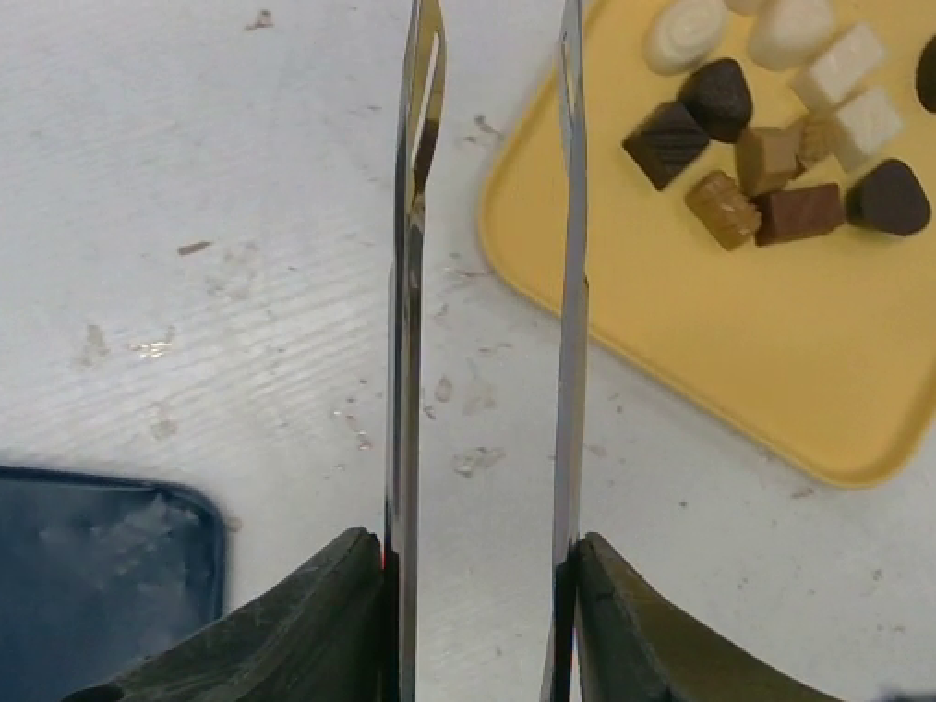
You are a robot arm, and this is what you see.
Measured from the fingertips, the cream cube seen at (868, 121) is 29.0 cm away.
From where the picture was taken, the round cream-white chocolate seen at (684, 54) is about 32.4 cm away.
The lateral offset of the yellow tray seen at (809, 333) from the gripper fingertips is 13.8 cm to the right.
The lateral move that lines the hand up with the round cream-white chocolate seen at (684, 54) is 7.6 cm to the right.
